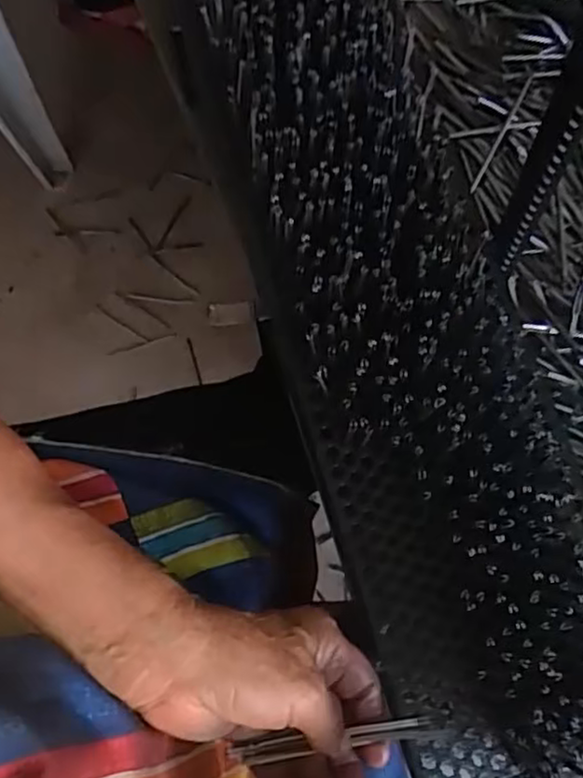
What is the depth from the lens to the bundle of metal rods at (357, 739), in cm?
35.5
